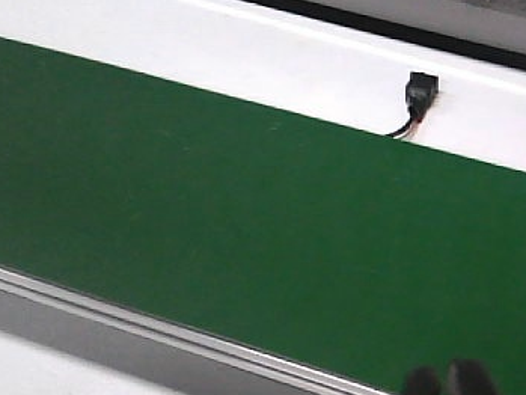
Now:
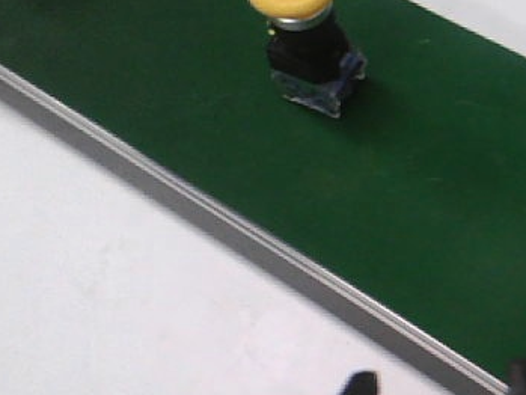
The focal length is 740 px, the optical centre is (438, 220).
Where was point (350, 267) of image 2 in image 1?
[160, 306]
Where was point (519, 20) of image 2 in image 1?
[310, 112]
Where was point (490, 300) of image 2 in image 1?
[299, 308]
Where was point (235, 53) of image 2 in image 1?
[32, 151]
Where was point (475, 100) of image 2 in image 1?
[266, 155]
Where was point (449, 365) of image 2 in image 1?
[271, 381]
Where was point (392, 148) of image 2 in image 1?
[193, 203]
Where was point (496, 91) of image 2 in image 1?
[284, 145]
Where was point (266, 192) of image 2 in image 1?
[69, 258]
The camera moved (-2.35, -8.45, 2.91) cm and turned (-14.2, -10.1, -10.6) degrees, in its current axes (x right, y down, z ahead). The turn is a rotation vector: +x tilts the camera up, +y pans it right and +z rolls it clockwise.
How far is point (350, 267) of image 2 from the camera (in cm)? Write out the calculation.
Match in image 1: (160, 306)
Lens distortion: small
Without the rotation = (160, 306) rotated by (14.2, 10.1, 10.6) degrees = (305, 84)
Shift in y = 84 - 267 = -183 px
Pixels from centre = 84 - 220 = -136 px
Depth = (focal length * move down - pixels from centre * move ahead) / shift = (740 * (-8.45) - (-136) * 2.91) / (-183) = (-6253 - (-395.76)) / (-183) = -5857.24 / (-183) = 32.0 cm
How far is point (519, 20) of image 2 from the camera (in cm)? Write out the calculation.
Match in image 1: (310, 112)
Lens distortion: small
Without the rotation = (310, 112) rotated by (14.2, 10.1, 10.6) degrees = (478, -95)
Shift in y = -95 - 20 = -115 px
Pixels from centre = -95 - 220 = -315 px
Depth = (focal length * move down - pixels from centre * move ahead) / shift = (740 * (-8.45) - (-315) * 2.91) / (-115) = (-6253 - (-916.65)) / (-115) = -5336.35 / (-115) = 46.4 cm
